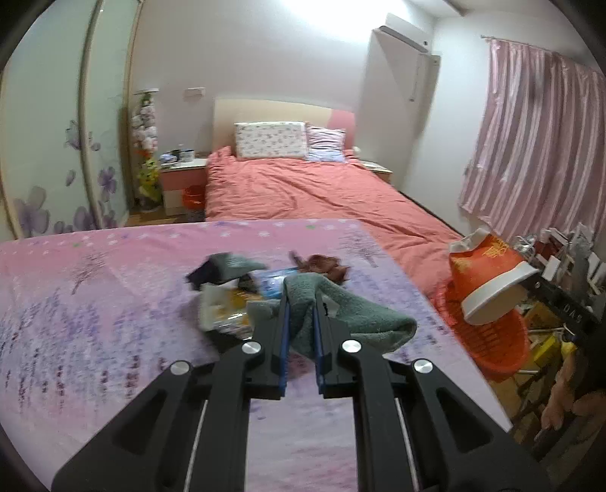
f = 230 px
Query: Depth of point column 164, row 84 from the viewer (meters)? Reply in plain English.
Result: Close to 1.38 m.
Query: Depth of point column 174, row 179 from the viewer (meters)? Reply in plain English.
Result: Close to 1.65 m.
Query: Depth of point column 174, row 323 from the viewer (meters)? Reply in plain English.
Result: Close to 0.27 m.
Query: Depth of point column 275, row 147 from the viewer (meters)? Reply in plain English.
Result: Close to 1.86 m.
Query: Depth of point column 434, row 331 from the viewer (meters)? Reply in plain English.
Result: Close to 0.31 m.
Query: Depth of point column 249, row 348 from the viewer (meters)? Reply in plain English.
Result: Close to 0.07 m.
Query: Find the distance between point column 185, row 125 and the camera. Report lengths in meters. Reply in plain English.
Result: Looks like 1.67 m.
